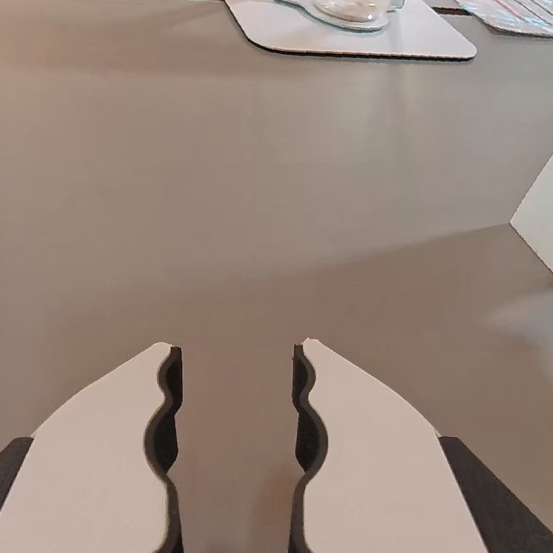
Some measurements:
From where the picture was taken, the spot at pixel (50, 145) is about three hundred thirteen millimetres away.
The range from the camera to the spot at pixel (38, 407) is one hundred eighty-two millimetres.
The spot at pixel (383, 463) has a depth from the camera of eighty-four millimetres.
